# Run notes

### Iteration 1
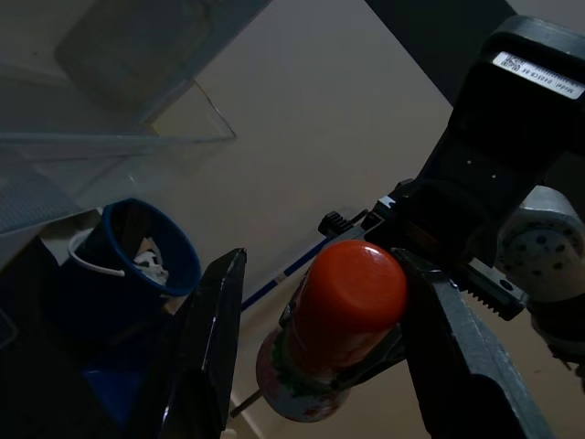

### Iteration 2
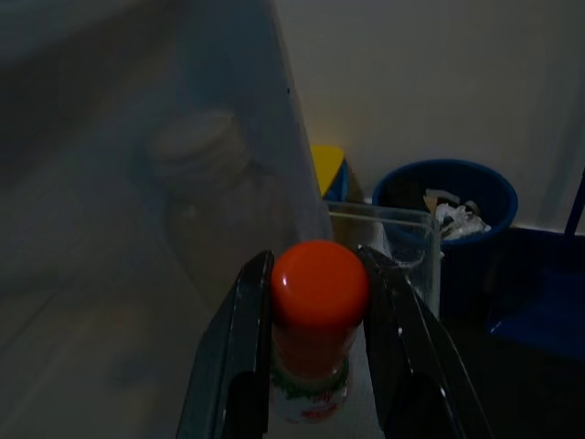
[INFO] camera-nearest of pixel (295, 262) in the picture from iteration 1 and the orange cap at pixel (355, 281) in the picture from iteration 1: orange cap at pixel (355, 281) in the picture from iteration 1
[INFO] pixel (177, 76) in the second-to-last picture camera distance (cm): 33.5
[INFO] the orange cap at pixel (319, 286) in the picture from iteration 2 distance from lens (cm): 8.7
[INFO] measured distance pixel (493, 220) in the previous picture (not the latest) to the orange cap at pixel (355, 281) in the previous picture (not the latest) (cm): 9.1
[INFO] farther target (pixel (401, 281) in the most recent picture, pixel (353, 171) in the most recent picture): pixel (353, 171) in the most recent picture
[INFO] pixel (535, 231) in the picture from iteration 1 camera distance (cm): 22.7
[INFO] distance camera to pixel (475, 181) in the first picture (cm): 15.1
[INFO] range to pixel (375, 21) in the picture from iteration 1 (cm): 90.7
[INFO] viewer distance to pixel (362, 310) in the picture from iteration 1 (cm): 8.5
